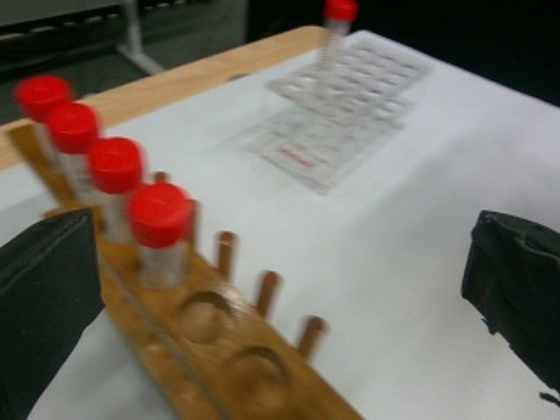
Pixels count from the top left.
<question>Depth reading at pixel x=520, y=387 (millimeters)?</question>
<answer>It's 239 mm away.</answer>
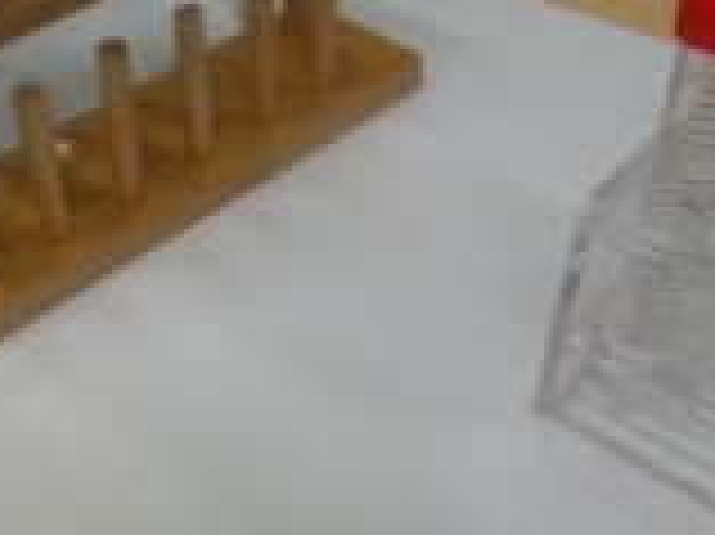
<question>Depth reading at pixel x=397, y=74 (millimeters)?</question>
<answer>It's 389 mm away.</answer>
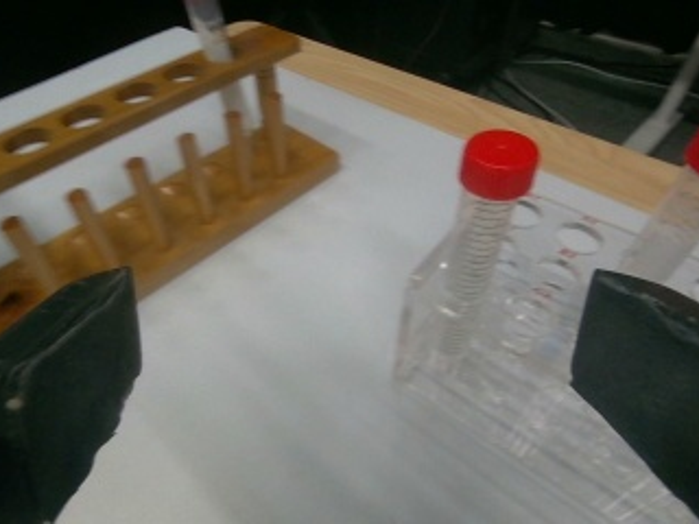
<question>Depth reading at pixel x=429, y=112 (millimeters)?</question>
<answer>It's 429 mm away.</answer>
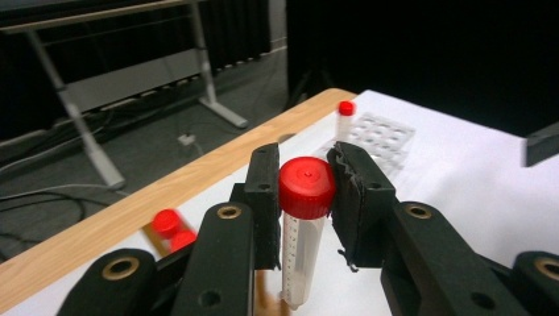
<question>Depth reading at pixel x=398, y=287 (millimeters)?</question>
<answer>It's 70 mm away.</answer>
